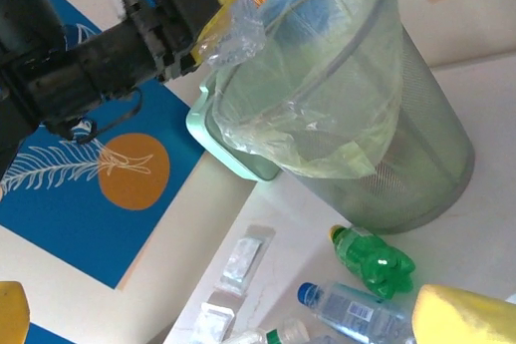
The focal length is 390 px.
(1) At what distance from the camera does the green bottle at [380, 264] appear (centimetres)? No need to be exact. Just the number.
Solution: 46
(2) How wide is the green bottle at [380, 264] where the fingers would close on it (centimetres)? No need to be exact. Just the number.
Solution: 5
